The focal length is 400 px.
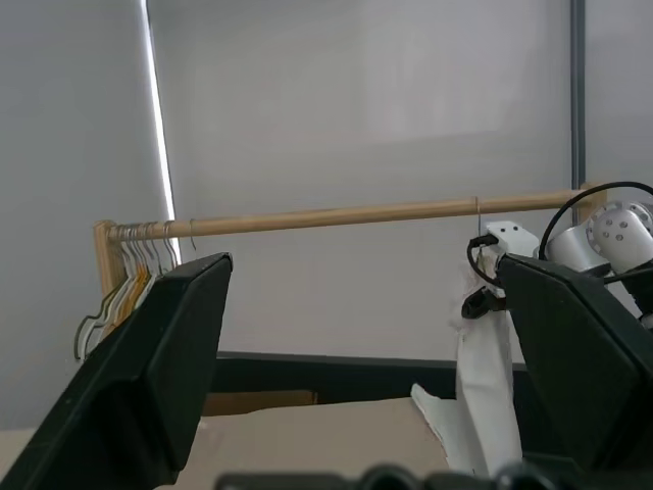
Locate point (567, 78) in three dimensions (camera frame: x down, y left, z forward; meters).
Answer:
(-0.404, -0.582, 0.957)

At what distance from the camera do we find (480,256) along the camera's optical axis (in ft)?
1.604

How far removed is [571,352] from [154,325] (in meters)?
0.076

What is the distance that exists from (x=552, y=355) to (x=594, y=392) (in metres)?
0.013

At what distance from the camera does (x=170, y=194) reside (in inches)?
50.37

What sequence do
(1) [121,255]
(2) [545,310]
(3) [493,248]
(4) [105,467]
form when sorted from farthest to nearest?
(1) [121,255] > (3) [493,248] > (2) [545,310] > (4) [105,467]

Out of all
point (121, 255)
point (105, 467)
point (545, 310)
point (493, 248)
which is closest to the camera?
point (105, 467)

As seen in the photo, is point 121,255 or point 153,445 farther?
point 121,255

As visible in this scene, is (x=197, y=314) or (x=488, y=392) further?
(x=488, y=392)

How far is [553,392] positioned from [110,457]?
0.082m

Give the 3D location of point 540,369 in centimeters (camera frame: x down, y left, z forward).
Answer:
(2.7, -4.6, 8.5)

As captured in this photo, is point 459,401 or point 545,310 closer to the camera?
point 545,310

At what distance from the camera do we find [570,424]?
0.245ft

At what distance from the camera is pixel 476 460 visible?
0.487m

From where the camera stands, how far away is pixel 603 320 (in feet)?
0.224

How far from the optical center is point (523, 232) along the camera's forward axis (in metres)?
0.456

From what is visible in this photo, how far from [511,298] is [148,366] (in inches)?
3.34

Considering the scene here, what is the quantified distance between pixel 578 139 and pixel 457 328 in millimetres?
716

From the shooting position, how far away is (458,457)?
1.713ft

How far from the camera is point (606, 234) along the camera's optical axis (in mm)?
356

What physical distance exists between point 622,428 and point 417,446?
568mm

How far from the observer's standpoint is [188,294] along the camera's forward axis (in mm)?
74

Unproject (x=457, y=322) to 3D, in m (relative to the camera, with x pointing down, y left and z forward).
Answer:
(0.103, -0.174, 0.533)
